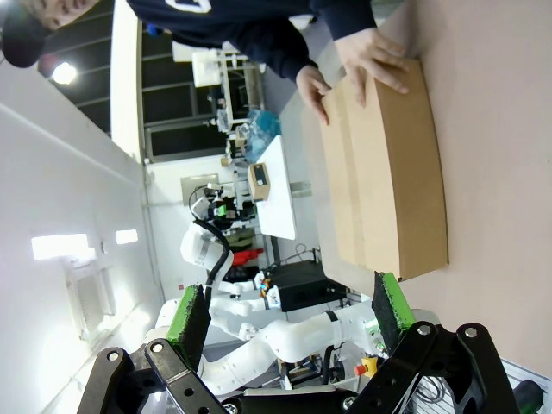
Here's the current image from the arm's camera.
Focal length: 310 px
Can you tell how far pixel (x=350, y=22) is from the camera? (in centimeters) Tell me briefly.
40.8 cm from the camera.
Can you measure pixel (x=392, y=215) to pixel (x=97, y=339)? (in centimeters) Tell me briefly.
290.8 cm or so.
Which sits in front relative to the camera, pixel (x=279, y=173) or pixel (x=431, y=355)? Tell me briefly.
Pretty sure it's pixel (x=431, y=355).
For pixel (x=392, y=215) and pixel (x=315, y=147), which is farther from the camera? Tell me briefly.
Looks like pixel (x=315, y=147).
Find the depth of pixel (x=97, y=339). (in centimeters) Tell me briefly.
240.5 cm.
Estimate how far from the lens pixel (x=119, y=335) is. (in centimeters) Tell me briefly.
292.7 cm from the camera.
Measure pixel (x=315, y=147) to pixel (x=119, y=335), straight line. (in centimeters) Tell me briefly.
Somewhere around 304.6 cm.
